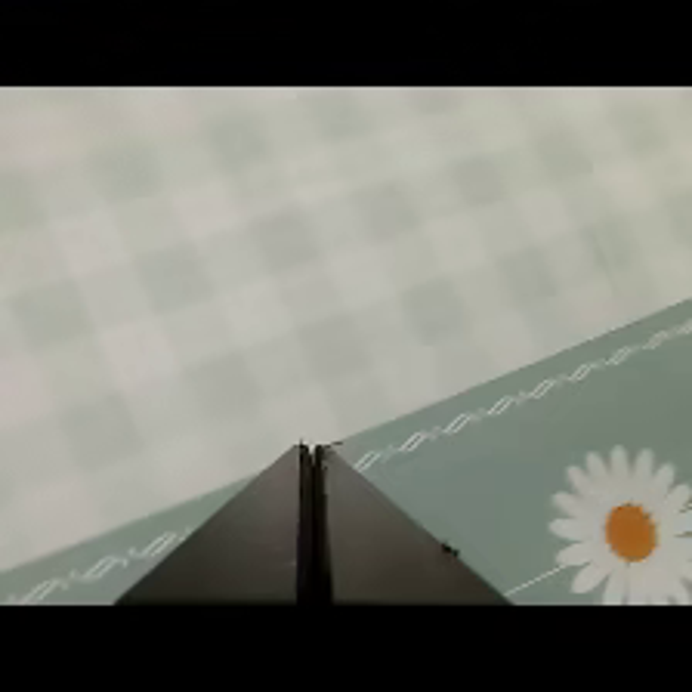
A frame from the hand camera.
From the camera, how far is the spot at pixel (69, 137)?
A: 87.8 cm
B: 44.7 cm
B: 44.7 cm
closer one? the spot at pixel (647, 390) / the spot at pixel (29, 257)
A: the spot at pixel (29, 257)
B: the spot at pixel (647, 390)
A: the spot at pixel (29, 257)
Depth estimate for the spot at pixel (434, 316), please.
A: 73.0 cm
B: 48.9 cm
B: 48.9 cm
depth from camera for the spot at pixel (474, 495)
A: 47.4 cm
B: 66.6 cm
C: 93.5 cm
D: 131.3 cm
A: 47.4 cm
Along the viewing direction, how far away is the spot at pixel (430, 298)?
A: 185.1 cm
B: 95.3 cm
C: 49.1 cm
C: 49.1 cm
